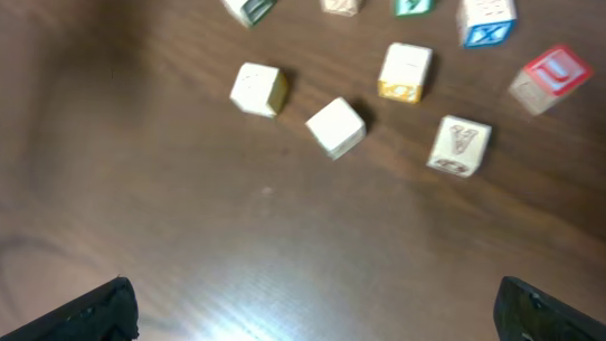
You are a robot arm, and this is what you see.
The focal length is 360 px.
> How far away from the viewer does the point at (129, 157) sit?
a. 4.3 cm
b. 16.8 cm
c. 8.4 cm
d. 33.3 cm
d
> Tell me the distance from the camera to the point at (583, 50).
a. 26.5 cm
b. 46.3 cm
c. 80.8 cm
d. 15.2 cm
a
> From where this photo was taken, how far away is the point at (437, 129)?
a. 27.6 cm
b. 55.7 cm
a
> I'd like to know which is nearer the camera: the point at (15, 305) or the point at (408, 133).
a. the point at (15, 305)
b. the point at (408, 133)
b
> For the log: distance between the point at (590, 120) and the point at (408, 133)?
a. 55.4 cm
b. 6.0 cm
c. 26.5 cm
d. 12.7 cm
d
> Tell me how far it is between the point at (129, 157) and the point at (15, 305).
a. 16.5 cm
b. 8.1 cm
c. 33.8 cm
d. 69.1 cm
a
> Estimate how far from the lens the point at (590, 120) is.
a. 25.3 cm
b. 12.9 cm
a
> Say how far the point at (437, 129) is from the point at (583, 50).
a. 17.5 cm
b. 12.1 cm
b
